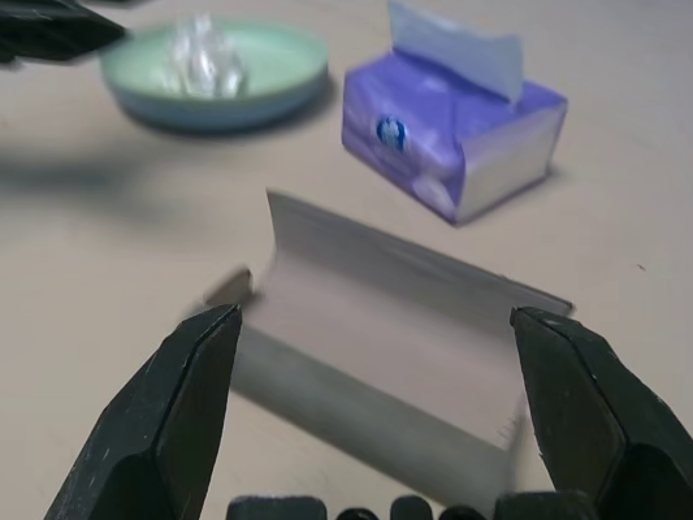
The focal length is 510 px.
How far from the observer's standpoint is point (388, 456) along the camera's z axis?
0.200 meters

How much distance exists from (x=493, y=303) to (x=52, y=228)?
10.22 inches

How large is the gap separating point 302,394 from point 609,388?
0.142 metres

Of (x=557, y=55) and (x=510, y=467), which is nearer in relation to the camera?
(x=510, y=467)

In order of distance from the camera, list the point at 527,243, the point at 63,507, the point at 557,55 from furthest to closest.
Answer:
the point at 557,55 → the point at 527,243 → the point at 63,507

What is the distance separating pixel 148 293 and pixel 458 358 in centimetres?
16.5

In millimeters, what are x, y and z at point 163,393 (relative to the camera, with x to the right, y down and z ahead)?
(-31, 22, 84)

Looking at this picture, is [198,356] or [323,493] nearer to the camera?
[198,356]

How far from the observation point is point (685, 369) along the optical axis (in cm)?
25.9

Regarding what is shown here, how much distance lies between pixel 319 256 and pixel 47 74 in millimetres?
366

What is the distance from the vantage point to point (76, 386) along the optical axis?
22.5 centimetres

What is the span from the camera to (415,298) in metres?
0.254

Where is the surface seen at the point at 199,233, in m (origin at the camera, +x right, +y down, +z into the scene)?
(-0.090, -0.016, 0.311)

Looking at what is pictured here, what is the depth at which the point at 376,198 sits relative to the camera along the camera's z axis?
1.144 ft

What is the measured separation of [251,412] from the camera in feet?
0.732

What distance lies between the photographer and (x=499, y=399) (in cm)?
23.6

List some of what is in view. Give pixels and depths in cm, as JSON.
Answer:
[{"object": "pale-green plate", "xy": [284, 65], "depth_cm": 46.7}, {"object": "crumpled tissue", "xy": [203, 56], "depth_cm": 39.8}]

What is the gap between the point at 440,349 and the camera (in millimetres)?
255
